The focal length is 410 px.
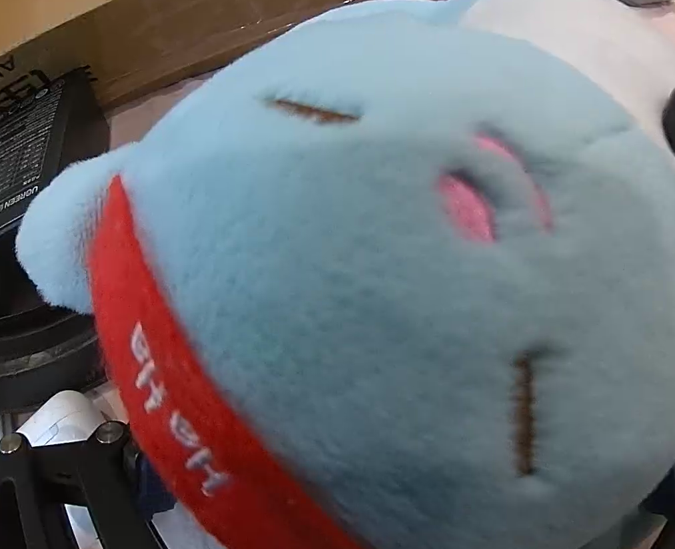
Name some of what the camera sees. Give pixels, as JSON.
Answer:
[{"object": "black product box", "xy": [0, 184]}, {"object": "red headband", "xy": [197, 414]}]

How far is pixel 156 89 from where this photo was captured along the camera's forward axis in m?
0.191

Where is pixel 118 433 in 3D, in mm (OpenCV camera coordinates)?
(-48, 35, 75)

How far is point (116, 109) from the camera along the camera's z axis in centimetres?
19.3

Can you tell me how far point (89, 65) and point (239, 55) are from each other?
81 millimetres

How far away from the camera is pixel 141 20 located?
0.141 meters

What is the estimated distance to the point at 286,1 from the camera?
0.532 ft

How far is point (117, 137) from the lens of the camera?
0.636ft

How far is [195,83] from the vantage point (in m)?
0.198

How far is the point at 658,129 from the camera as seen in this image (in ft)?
0.194

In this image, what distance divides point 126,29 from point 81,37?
0.022 metres

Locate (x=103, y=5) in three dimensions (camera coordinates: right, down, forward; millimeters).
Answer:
(-105, -104, 124)

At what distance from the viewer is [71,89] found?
14.0cm

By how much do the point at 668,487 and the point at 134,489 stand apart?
0.331ft
